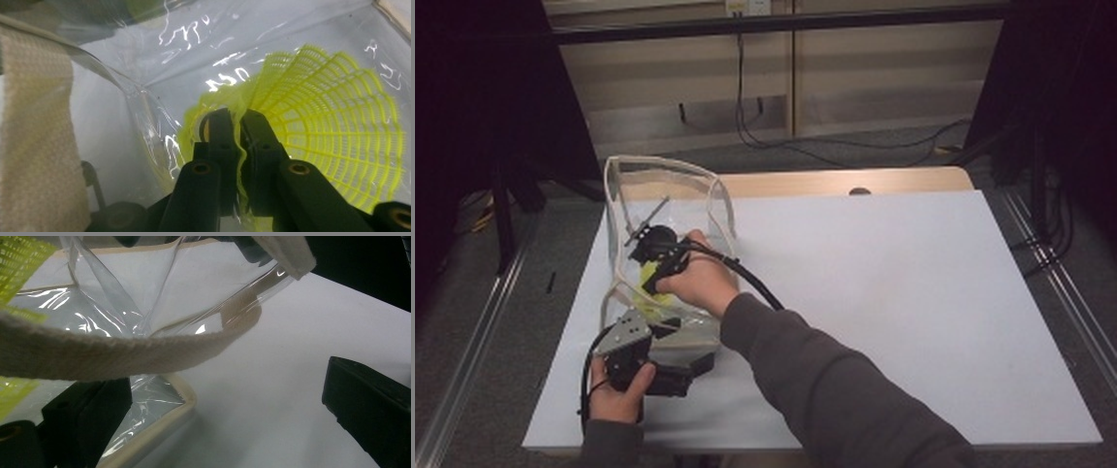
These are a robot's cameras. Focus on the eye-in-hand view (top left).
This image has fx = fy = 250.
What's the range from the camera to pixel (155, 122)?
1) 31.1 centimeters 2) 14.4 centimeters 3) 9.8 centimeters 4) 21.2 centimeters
4
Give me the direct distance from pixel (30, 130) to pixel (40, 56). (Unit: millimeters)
19 millimeters
